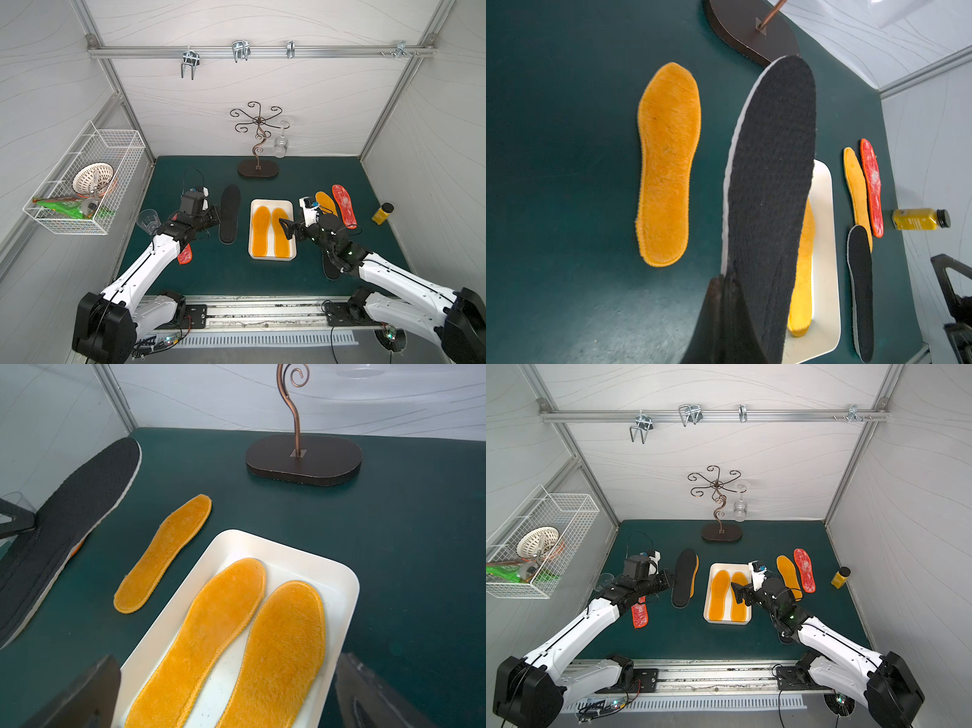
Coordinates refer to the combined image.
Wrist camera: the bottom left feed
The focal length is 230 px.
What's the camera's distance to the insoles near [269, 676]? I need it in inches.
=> ~9.8 inches
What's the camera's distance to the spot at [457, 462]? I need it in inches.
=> ~16.7 inches
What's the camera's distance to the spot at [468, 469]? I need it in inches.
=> ~16.1 inches
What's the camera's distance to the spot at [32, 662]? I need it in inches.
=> ~11.7 inches
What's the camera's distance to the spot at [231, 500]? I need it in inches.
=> ~17.6 inches
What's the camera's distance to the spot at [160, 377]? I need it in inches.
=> ~24.0 inches
